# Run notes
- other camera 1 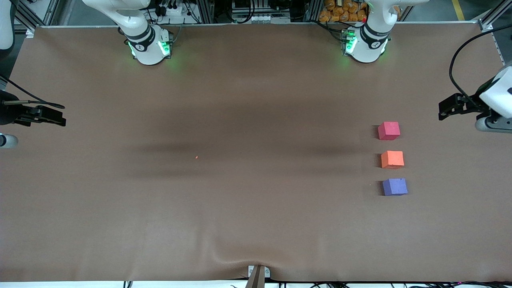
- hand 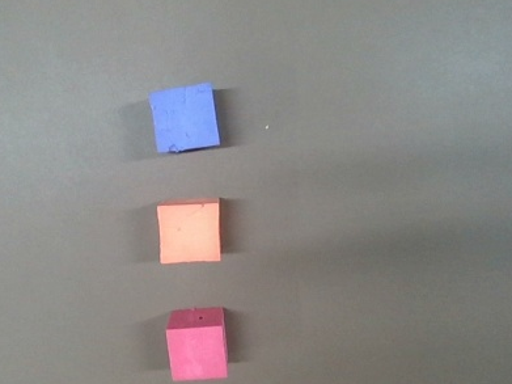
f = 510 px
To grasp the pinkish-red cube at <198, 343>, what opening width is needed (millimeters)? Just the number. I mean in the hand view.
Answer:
65
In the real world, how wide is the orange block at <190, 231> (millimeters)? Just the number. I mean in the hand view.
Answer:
62
